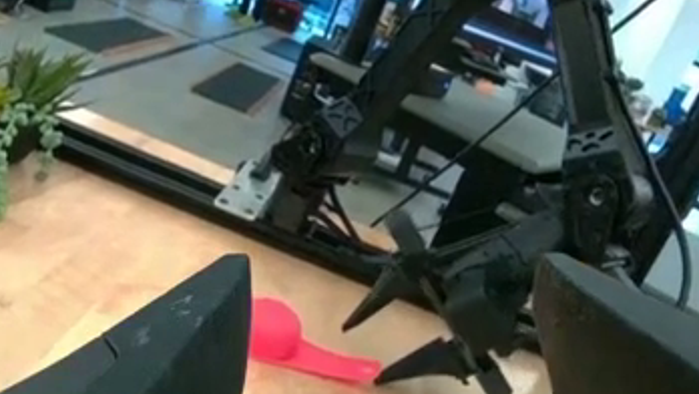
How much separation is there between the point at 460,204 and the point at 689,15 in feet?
14.479

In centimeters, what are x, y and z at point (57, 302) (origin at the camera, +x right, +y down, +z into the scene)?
(-22.4, 8.1, 49.3)

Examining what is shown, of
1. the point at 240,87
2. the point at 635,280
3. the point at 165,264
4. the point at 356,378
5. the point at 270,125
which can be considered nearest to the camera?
the point at 356,378

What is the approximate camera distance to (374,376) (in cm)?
56.5

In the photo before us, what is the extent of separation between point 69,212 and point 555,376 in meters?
0.602

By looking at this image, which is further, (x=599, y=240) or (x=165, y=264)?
(x=165, y=264)

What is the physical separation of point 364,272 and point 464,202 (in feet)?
1.184

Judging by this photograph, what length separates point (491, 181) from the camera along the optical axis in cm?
101.6

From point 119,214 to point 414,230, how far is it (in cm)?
31.4

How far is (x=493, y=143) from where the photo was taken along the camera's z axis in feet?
3.325

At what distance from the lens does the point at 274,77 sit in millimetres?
5259

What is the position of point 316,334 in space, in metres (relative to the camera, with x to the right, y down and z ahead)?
(-0.031, 0.126, 0.599)

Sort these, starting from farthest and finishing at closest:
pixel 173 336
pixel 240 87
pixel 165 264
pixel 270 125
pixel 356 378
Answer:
pixel 240 87
pixel 270 125
pixel 165 264
pixel 356 378
pixel 173 336

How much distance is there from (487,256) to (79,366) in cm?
47.6

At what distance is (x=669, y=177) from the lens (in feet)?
2.204

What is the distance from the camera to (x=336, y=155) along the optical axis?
2.214 ft

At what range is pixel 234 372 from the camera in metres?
0.096

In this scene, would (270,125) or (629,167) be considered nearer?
(629,167)

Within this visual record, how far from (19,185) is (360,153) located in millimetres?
344

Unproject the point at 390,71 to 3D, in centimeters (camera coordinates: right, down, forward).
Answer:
(4.1, -12.5, 64.7)

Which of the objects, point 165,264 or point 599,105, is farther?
point 165,264

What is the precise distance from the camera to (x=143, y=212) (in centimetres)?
68.0

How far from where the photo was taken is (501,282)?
0.512 metres
